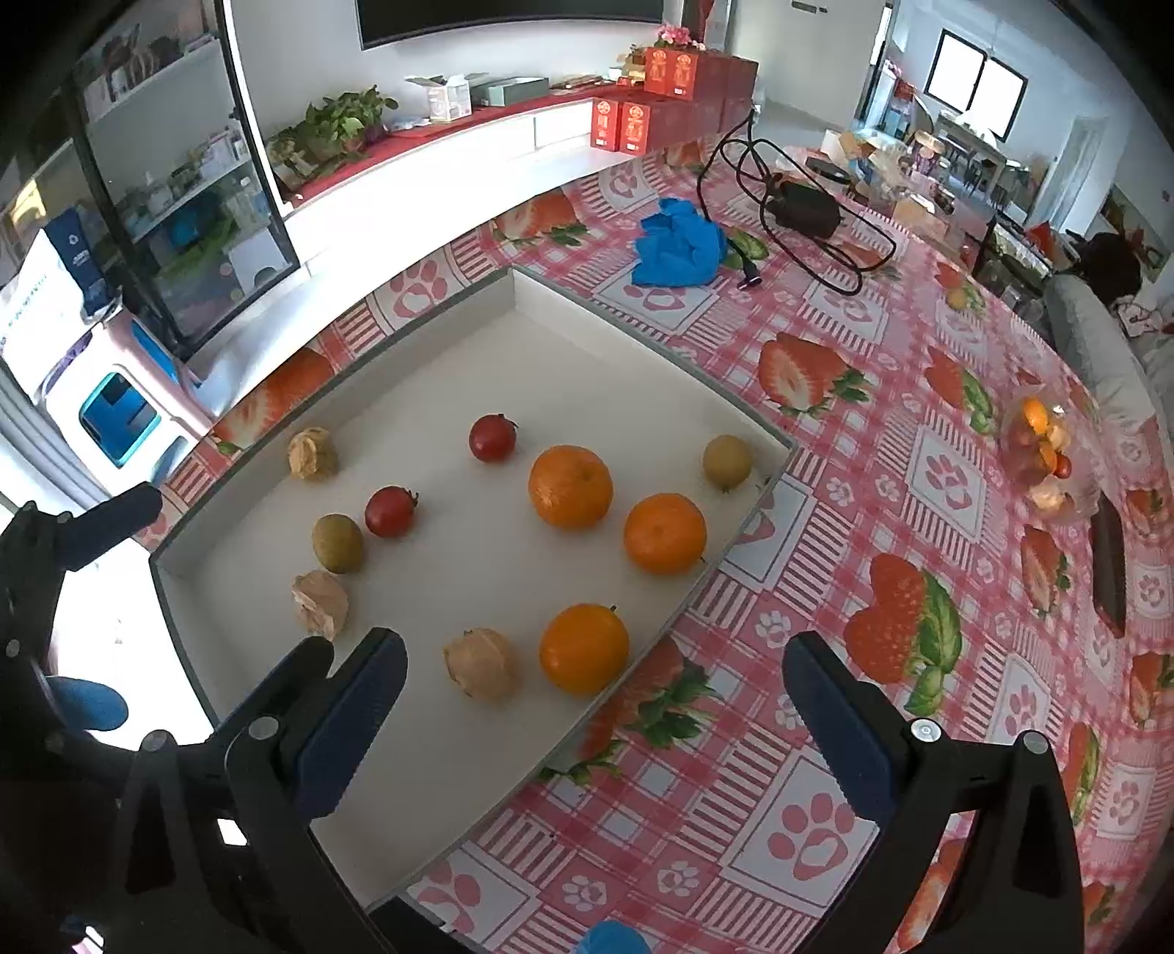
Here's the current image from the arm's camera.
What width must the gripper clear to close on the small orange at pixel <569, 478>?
0.04 m.

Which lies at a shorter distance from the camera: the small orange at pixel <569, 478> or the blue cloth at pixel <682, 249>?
The small orange.

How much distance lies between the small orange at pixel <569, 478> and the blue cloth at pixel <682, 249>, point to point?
0.25 m.

